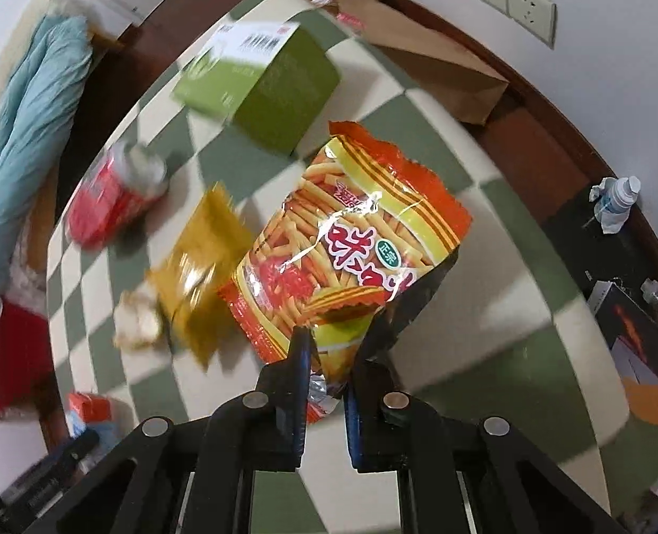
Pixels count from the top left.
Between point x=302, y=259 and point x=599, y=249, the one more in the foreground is point x=302, y=259.
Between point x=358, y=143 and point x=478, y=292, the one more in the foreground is point x=358, y=143.
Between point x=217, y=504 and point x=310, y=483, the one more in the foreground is point x=217, y=504.
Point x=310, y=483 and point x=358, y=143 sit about 18 cm from each other.
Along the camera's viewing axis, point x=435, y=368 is 15 cm out.
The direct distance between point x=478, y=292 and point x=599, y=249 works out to 49 cm.
